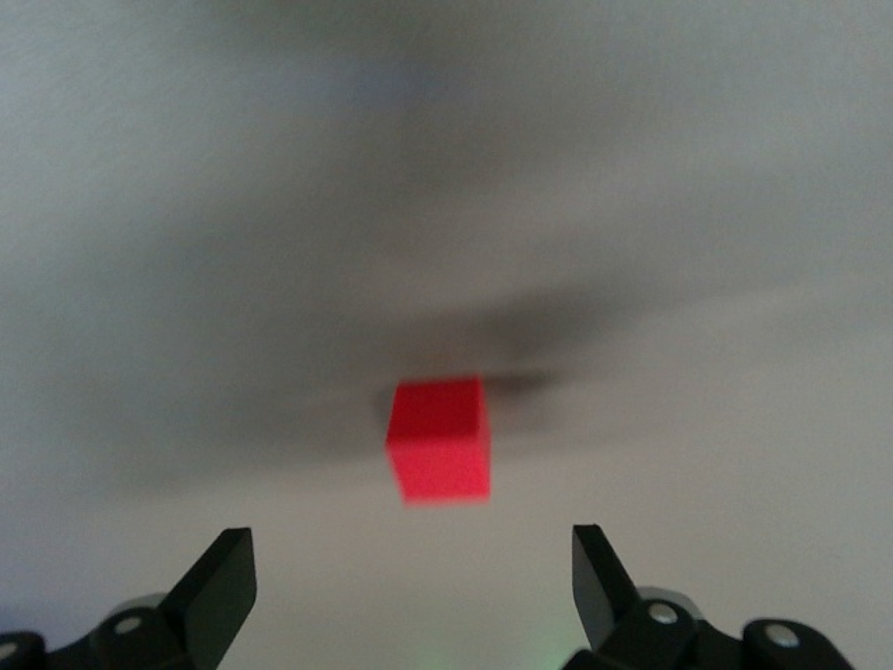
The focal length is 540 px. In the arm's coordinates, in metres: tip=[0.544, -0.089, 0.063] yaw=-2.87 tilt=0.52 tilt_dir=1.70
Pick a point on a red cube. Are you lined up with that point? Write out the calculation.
Red cube: pixel (438, 432)
Where the gripper would land: (436, 373)
Offset right in the picture ~ 0.003 m
Offset up in the picture ~ -0.006 m
Picture right, in the arm's axes = (cos(yaw), sin(yaw)) = (cos(-2.87), sin(-2.87)) = (-0.963, -0.268)
Picture up, in the arm's axes = (-sin(yaw), cos(yaw)) = (0.268, -0.963)
Move = offset right * picture right + offset up * picture up = 0.003 * (-0.963, -0.268) + (-0.006) * (0.268, -0.963) = (-0.004, 0.005) m
New position = tip + move = (0.544, -0.089) + (-0.004, 0.005) = (0.540, -0.084) m
Length of the move = sqrt((-0.004)**2 + 0.005**2) = 0.006 m
Lined up (within 0.02 m)? 0.006 < 0.02, so yes
